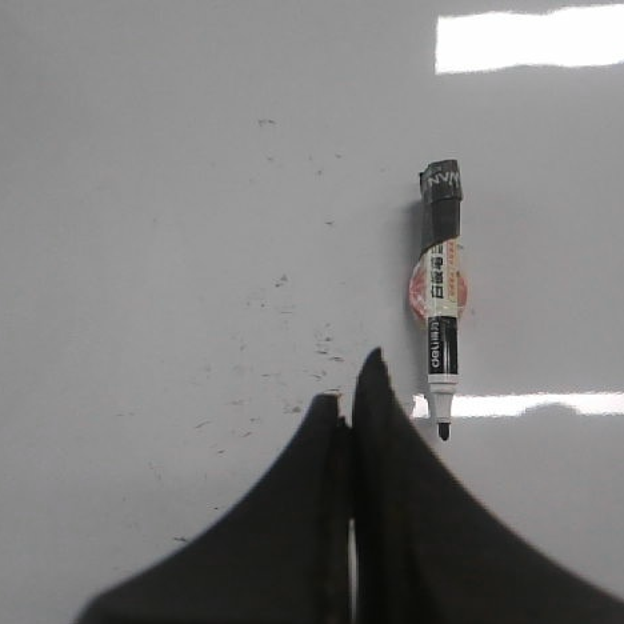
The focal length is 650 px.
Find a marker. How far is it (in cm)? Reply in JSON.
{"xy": [440, 179], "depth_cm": 32.8}
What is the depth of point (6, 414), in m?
0.334
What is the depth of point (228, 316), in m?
0.343
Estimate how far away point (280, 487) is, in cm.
8.9
